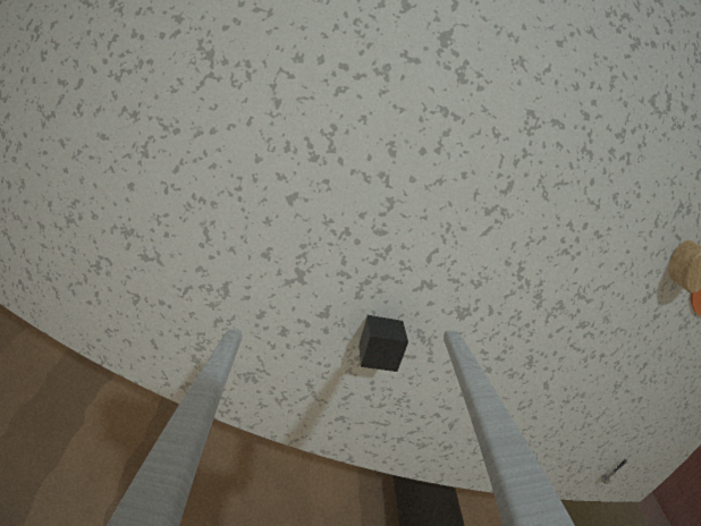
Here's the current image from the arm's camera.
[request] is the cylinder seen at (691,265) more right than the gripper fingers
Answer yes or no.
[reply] yes
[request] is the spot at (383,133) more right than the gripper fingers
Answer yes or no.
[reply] yes
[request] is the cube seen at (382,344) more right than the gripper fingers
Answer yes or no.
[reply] yes
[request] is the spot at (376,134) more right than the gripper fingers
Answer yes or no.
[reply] yes
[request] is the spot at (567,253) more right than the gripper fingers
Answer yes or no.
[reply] yes
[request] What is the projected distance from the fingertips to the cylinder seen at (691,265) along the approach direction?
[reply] 6.1 centimetres
